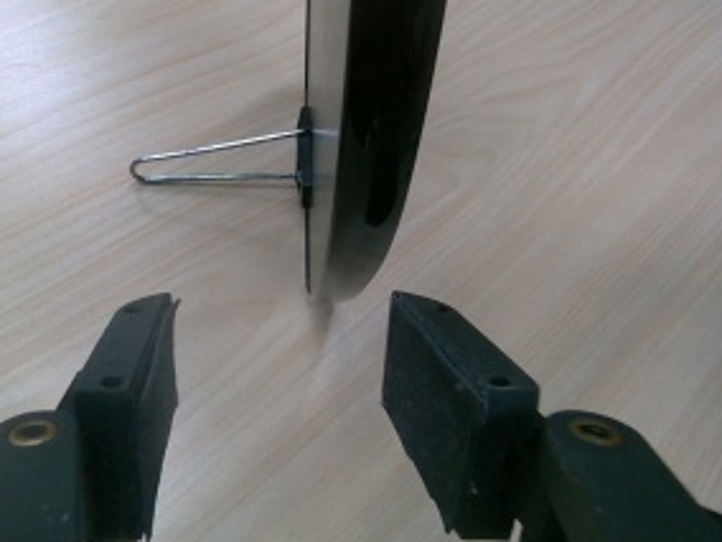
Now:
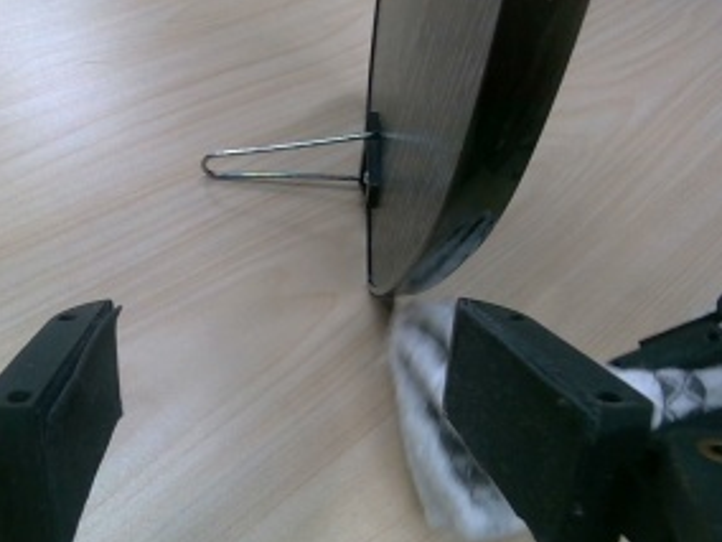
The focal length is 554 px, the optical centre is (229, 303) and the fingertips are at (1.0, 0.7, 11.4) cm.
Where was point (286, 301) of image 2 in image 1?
[221, 310]
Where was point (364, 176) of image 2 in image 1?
[299, 175]
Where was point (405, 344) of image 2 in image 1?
[343, 348]
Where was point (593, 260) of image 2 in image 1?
[539, 249]
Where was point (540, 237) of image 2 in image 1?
[485, 228]
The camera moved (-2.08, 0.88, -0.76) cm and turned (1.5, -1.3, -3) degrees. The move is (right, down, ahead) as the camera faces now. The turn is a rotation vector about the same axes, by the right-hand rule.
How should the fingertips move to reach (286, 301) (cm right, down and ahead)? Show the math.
Same point in image 1: (221, 310)
Lens distortion: small
With the camera's turn undone = (221, 310) rotated by (-1.5, 1.3, 3) degrees = (233, 324)
Disparity in x = 233 − 286 = -53 px
Pixels from centre = 233 − 229 = 4 px
Depth = (focal length × move right − pixels from centre × move ahead) / disparity = (554 × (-2.08) − 4 × (-0.76)) / (-53) = (-1152.32 − (-3.04)) / (-53) = -1149.28 / (-53) = 21.7 cm
Right of the camera = (x − centre x) × depth / focal length = (286 − 229) × 21.7 / 554 = 2.2 cm
Down from the camera = (y − centre y) × depth / focal length = (301 − 303) × 21.7 / 554 = -0.1 cm
Offset = (right, down, depth) − fingertips = (2.2, -0.1, 21.7) − (1.0, 0.7, 11.4) = (1.2, -0.8, 10.3) cm
Is that point where the fingertips would close? no
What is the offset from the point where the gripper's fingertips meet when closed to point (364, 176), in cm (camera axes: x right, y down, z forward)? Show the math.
Same point in image 1: (299, 175)
Lens distortion: small
With the camera's turn undone = (299, 175) rotated by (-1.5, 1.3, 3) degrees = (318, 194)
Disparity in x = 318 − 364 = -46 px
Pixels from centre = 318 − 229 = 89 px
Depth = (focal length × move right − pixels from centre × move ahead) / disparity = (554 × (-2.08) − 89 × (-0.76)) / (-46) = (-1152.32 − (-67.64)) / (-46) = -1084.68 / (-46) = 23.6 cm
Right of the camera = (x − centre x) × depth / focal length = (364 − 229) × 23.6 / 554 = 5.8 cm
Down from the camera = (y − centre y) × depth / focal length = (176 − 303) × 23.6 / 554 = -5.4 cm
Offset = (right, down, depth) − fingertips = (5.8, -5.4, 23.6) − (1.0, 0.7, 11.4) = (4.8, -6.1, 12.2) cm
Is that point where the fingertips would close? no
